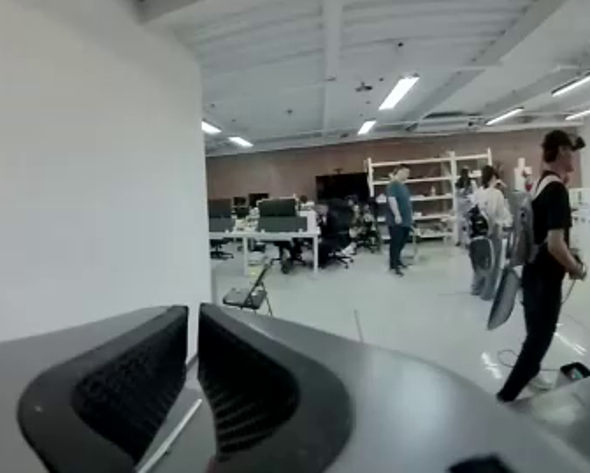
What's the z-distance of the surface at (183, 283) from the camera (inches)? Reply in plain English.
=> The distance between the lens and the surface at (183, 283) is 78.8 inches.
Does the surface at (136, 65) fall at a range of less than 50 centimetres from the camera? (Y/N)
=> N
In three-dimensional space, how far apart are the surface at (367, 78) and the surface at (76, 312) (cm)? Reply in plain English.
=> The surface at (367, 78) and the surface at (76, 312) are 399.5 centimetres apart.
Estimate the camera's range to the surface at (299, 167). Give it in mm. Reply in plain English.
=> Relative to the camera, the surface at (299, 167) sits at a depth of 5282 millimetres.
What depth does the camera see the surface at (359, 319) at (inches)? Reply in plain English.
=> The distance between the lens and the surface at (359, 319) is 128.2 inches.
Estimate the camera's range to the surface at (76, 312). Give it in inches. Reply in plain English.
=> In camera coordinates, the surface at (76, 312) has a depth of 37.1 inches.
